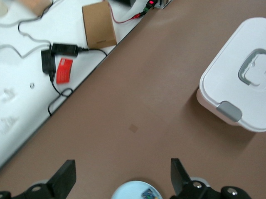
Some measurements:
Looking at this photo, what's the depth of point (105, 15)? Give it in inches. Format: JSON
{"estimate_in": 25.9}
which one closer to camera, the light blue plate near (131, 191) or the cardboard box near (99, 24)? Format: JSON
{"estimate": "light blue plate"}
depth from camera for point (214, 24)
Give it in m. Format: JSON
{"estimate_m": 0.673}
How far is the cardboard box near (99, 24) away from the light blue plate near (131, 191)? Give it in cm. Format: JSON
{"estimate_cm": 65.0}
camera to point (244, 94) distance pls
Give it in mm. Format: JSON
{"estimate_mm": 453}
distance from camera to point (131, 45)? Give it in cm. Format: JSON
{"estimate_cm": 68.6}
